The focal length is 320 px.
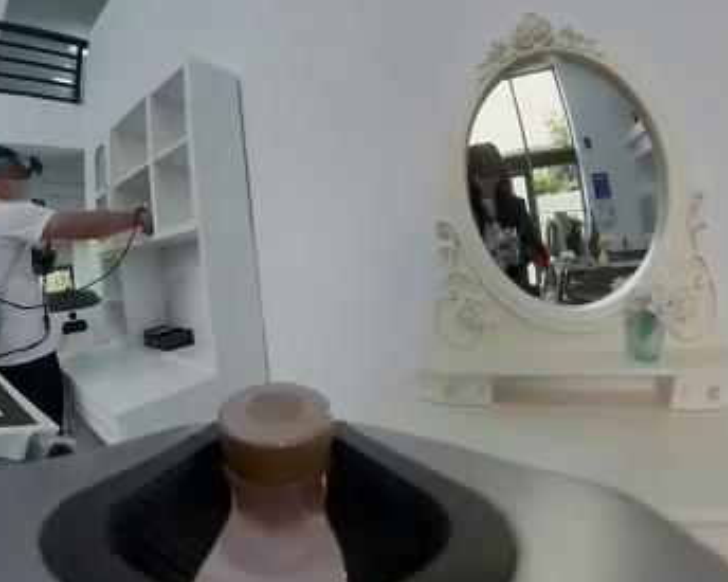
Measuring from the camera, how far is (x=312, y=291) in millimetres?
1039

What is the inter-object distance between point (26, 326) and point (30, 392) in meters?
0.260

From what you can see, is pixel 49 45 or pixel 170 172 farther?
pixel 49 45

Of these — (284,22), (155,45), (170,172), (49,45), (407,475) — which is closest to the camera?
(407,475)

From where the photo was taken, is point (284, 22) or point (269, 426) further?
point (284, 22)

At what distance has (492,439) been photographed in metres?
0.714

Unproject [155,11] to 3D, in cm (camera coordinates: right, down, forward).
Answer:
(-117.8, -174.4, 126.0)

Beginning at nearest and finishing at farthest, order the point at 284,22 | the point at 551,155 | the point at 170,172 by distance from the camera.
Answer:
the point at 551,155, the point at 284,22, the point at 170,172

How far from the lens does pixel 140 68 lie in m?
1.378

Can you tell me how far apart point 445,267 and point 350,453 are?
2.411 ft

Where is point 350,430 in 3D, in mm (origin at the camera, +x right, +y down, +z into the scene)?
(-3, 46, 102)

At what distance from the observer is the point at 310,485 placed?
0.097 meters

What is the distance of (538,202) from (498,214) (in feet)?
0.314

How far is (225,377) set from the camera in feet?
3.198

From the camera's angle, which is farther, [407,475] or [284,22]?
[284,22]

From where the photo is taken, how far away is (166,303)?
140.7 centimetres

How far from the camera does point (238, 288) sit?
1037 millimetres

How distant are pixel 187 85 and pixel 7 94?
8.691ft

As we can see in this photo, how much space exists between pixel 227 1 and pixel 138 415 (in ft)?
5.511

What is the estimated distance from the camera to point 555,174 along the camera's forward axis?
68.2cm

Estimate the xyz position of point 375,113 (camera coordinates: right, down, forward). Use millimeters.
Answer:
(51, -497, 837)

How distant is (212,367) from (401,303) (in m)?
0.662

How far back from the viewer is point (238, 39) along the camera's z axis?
101.4cm
